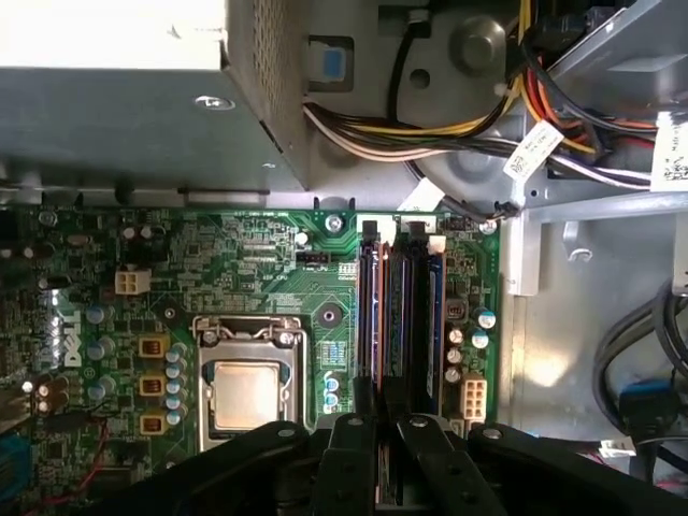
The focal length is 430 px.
estimated 3D distance, the point at (123, 391) to the point at (416, 185) (cm): 17.1
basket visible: no
the grey power supply @ (129, 119) range from camera (cm): 7.9
depth of the silver processor socket (cm): 19.7
lens-to-point at (655, 296) distance (cm): 20.2
